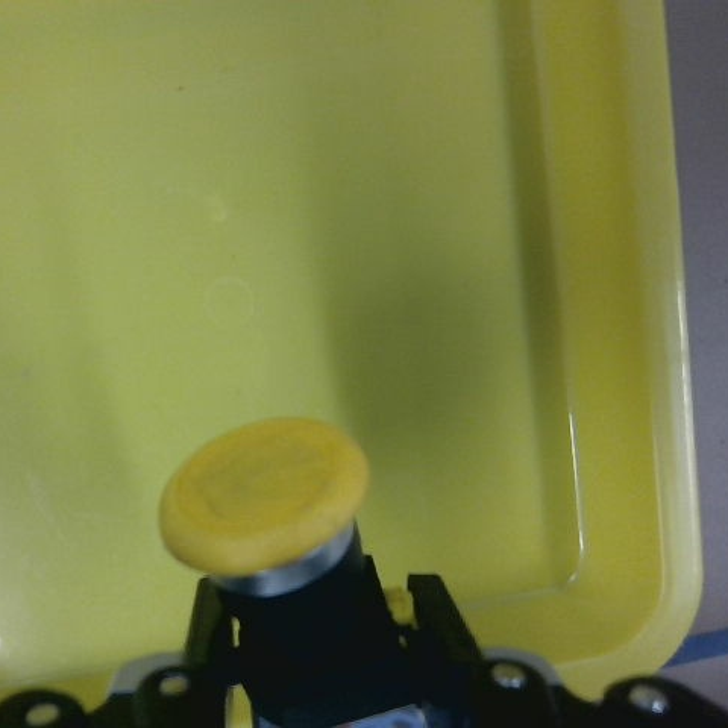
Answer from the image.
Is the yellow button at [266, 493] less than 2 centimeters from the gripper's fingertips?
no
